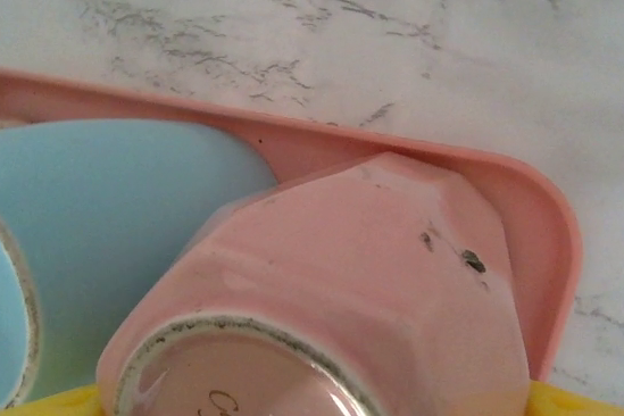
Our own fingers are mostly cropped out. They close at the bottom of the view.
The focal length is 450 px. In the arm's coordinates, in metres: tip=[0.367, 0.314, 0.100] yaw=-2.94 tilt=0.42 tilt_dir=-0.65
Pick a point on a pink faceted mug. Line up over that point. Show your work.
Pink faceted mug: pixel (325, 351)
Where the gripper would land: (322, 403)
Offset right in the picture ~ 0.011 m
Offset up in the picture ~ 0.026 m
Picture right, in the arm's axes = (cos(yaw), sin(yaw)) = (cos(-2.94), sin(-2.94)) = (-0.980, -0.200)
Picture up, in the arm's axes = (-sin(yaw), cos(yaw)) = (0.200, -0.980)
Move = offset right * picture right + offset up * picture up = 0.011 * (-0.980, -0.200) + 0.026 * (0.200, -0.980) = (-0.006, -0.028) m
Target = tip + move = (0.367, 0.314) + (-0.006, -0.028) = (0.361, 0.286) m
Distance to move = sqrt((-0.006)**2 + (-0.028)**2) = 0.029 m
Lined up already (within 0.02 m)? 0.029 >= 0.02, so no
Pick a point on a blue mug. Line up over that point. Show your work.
Blue mug: pixel (77, 210)
Where the gripper would land: (322, 403)
Offset right in the picture ~ -0.049 m
Offset up in the picture ~ 0.041 m
Picture right, in the arm's axes = (cos(yaw), sin(yaw)) = (cos(-2.94), sin(-2.94)) = (-0.980, -0.200)
Picture up, in the arm's axes = (-sin(yaw), cos(yaw)) = (0.200, -0.980)
Move = offset right * picture right + offset up * picture up = -0.049 * (-0.980, -0.200) + 0.041 * (0.200, -0.980) = (0.056, -0.030) m
Target = tip + move = (0.367, 0.314) + (0.056, -0.030) = (0.423, 0.284) m
Distance to move = sqrt(0.056**2 + (-0.030)**2) = 0.064 m
Lined up already (within 0.02 m)? 0.064 >= 0.02, so no
